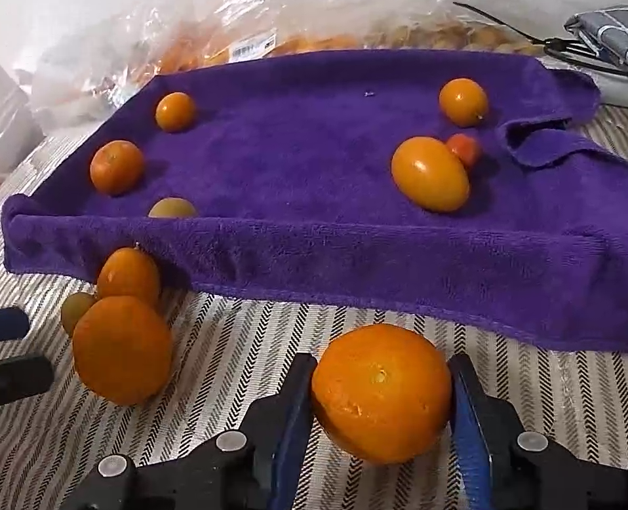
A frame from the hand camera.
Can you tell me whether pixel x=206, y=25 or pixel x=210, y=486 is closer to the camera? -> pixel x=210, y=486
What's the camera's distance to pixel x=247, y=272? Answer in millimeters. -> 166
distance camera pixel x=177, y=113
Answer in millimeters. -> 303
Is the distance from the camera to pixel x=266, y=406 greater than the distance to pixel x=116, y=328? (Y/N) -> N
what is distance between pixel x=116, y=328 and pixel x=266, y=406
Answer in millimeters. -> 75
